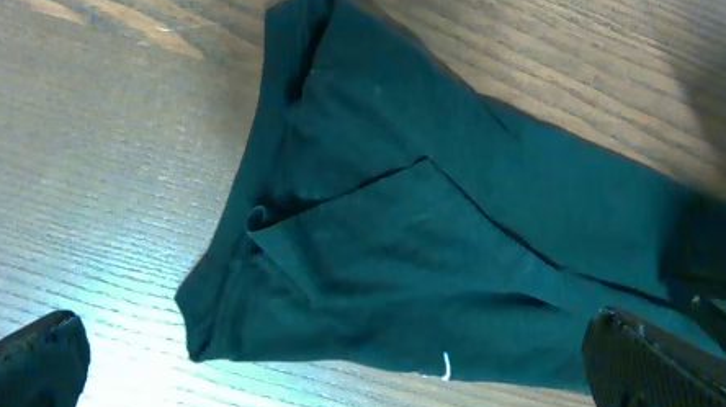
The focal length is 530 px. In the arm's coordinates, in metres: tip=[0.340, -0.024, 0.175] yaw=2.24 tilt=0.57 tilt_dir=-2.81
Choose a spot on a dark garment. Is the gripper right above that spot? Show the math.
Dark garment: pixel (437, 231)
Where the gripper would land: (262, 243)
Offset right in the picture ≈ 0.096 m
Offset up in the picture ≈ 0.005 m
Picture right, in the arm's axes = (cos(yaw), sin(yaw)) = (cos(2.24), sin(2.24)) = (-0.620, 0.784)
Picture up, in the arm's axes = (-sin(yaw), cos(yaw)) = (-0.784, -0.620)
Move = offset right × picture right + offset up × picture up = 0.096 × (-0.620, 0.784) + 0.005 × (-0.784, -0.620) = (-0.063, 0.072) m
Goal = tip + move = (0.340, -0.024) + (-0.063, 0.072) = (0.277, 0.048) m
Length of the move = √((-0.063)² + 0.072²) = 0.096 m
Lined up (within 0.02 m)? 0.096 ≥ 0.02, so no
